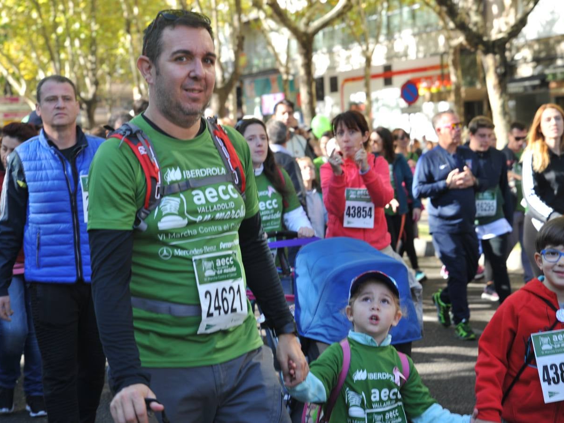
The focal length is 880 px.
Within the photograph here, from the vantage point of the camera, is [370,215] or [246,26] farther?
[246,26]

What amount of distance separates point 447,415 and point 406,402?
23 centimetres

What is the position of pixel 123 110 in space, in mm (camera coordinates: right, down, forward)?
(-1664, -1058, 9282)

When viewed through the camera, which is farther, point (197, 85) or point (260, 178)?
point (260, 178)

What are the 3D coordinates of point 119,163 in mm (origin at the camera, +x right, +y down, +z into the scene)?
(-508, -149, 2760)

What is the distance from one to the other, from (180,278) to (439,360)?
501 cm

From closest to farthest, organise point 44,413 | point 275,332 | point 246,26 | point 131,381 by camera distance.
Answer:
1. point 131,381
2. point 275,332
3. point 44,413
4. point 246,26

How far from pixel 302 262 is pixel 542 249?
1466 mm

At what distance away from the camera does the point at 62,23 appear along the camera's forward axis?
32.1 meters

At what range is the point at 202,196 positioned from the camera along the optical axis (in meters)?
2.89

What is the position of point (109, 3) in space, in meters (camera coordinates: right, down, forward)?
(-6.87, -8.30, 35.31)

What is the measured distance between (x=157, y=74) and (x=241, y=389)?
110 cm

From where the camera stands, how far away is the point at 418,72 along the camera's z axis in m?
37.9

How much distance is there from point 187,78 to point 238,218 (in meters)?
0.51

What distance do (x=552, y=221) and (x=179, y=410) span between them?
2166 millimetres

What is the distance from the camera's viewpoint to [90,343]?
5001 millimetres

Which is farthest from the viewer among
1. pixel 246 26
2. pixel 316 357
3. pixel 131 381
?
pixel 246 26

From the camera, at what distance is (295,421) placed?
15.6 ft

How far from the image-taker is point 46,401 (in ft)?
15.8

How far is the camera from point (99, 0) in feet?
113

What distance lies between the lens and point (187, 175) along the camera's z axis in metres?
2.89

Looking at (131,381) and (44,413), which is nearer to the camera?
(131,381)

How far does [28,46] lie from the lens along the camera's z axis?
127 feet
